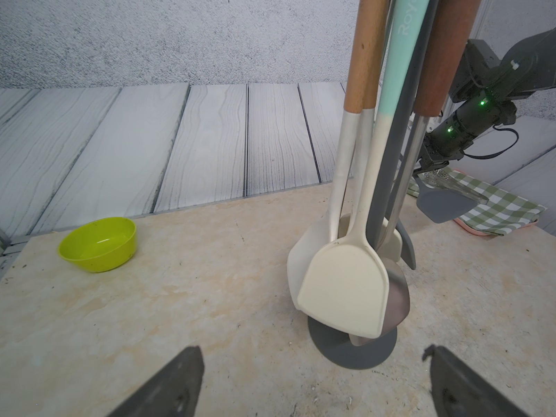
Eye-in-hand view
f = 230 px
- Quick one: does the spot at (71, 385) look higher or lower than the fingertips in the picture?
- In the picture, the spot at (71, 385) appears lower than the fingertips.
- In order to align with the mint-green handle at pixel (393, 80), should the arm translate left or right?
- Looks like right.
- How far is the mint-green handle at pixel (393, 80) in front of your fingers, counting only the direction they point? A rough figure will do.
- Around 12 cm forward.
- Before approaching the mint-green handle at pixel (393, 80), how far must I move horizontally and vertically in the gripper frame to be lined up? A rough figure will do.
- Move 6 cm right and 10 cm up.
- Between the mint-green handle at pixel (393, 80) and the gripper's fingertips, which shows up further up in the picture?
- In the picture, the mint-green handle at pixel (393, 80) appears further up.
